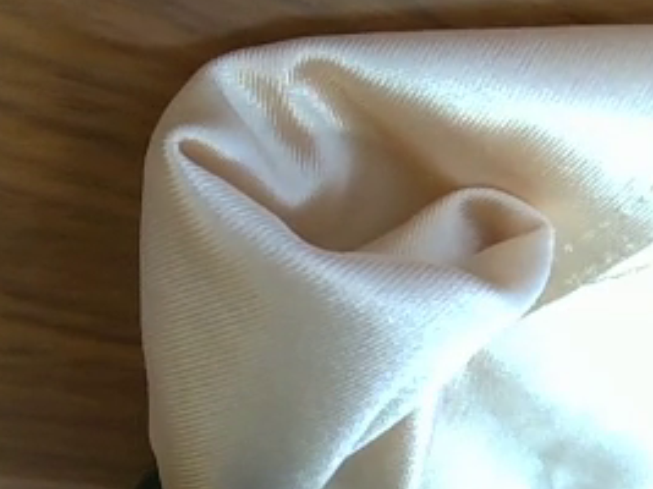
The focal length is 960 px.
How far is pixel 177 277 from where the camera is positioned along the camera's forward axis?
113mm

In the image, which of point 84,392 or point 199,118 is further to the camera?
point 84,392

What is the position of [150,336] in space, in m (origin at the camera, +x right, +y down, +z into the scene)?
(-0.022, 0.012, 0.118)

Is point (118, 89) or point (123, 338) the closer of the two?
point (118, 89)

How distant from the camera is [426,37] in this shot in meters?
0.110

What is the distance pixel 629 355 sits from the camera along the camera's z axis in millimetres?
154

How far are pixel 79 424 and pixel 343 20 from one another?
0.068 meters

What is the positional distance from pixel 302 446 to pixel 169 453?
1.7cm

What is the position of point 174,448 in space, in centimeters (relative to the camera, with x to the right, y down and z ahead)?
(-1.9, 2.6, 11.9)

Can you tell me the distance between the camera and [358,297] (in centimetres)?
11.4

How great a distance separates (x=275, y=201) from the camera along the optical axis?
11.6 centimetres

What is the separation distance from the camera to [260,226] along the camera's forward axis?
112mm

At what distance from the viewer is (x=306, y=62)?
0.105m

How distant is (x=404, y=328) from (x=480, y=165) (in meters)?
0.022

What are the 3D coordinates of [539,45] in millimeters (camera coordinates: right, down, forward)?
(24, -22, 113)

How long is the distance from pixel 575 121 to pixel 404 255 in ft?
0.086

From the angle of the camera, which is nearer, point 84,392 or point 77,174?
point 77,174

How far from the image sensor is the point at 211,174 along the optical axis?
0.361 feet

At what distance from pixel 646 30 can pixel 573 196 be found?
0.073ft

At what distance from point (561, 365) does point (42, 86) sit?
9.1 cm

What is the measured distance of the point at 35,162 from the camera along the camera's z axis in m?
0.107
